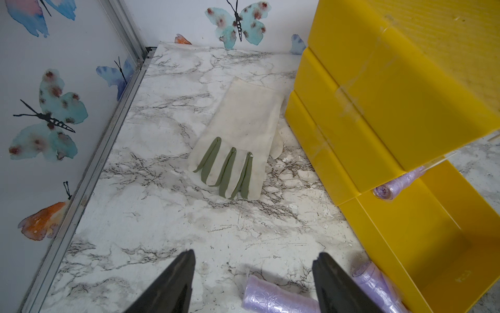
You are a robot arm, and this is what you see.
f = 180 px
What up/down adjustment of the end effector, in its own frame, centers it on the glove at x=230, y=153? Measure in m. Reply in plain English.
The up/down offset of the glove at x=230, y=153 from the tool axis, in gripper coordinates, is 0.053 meters down.
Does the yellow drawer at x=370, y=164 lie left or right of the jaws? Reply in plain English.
Horizontally, the yellow drawer at x=370, y=164 is offset from the gripper to the right.
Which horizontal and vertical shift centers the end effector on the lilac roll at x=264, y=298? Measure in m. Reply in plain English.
The planar move that aligns the end effector with the lilac roll at x=264, y=298 is 0.016 meters right and 0.168 meters down.
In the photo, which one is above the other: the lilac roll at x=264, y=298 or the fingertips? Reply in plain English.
The fingertips appear above the lilac roll at x=264, y=298 in the photo.
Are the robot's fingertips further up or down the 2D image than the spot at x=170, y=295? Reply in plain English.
The robot's fingertips are further up in the 2D image.
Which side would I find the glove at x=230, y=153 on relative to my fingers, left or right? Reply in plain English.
With respect to the fingers, the glove is located on the left.
